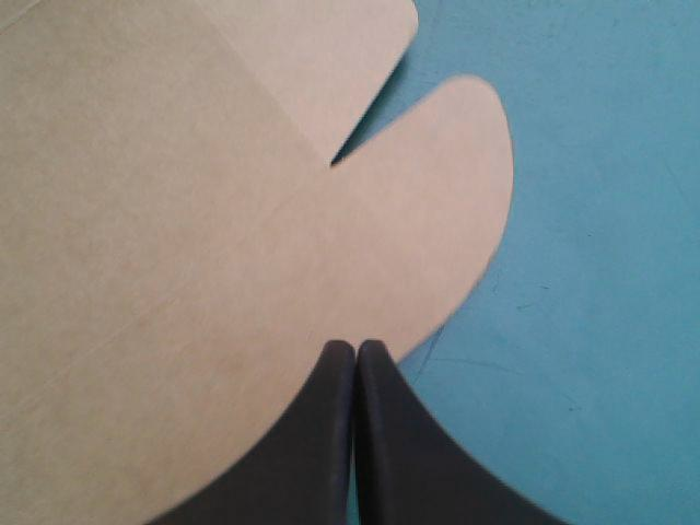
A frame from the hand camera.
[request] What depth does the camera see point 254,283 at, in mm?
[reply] Somewhere near 256 millimeters.
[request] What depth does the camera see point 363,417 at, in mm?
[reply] Somewhere near 94 millimeters.
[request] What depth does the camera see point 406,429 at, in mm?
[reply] Somewhere near 83 millimeters.
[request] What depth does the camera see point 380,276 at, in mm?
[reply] Somewhere near 268 millimeters.
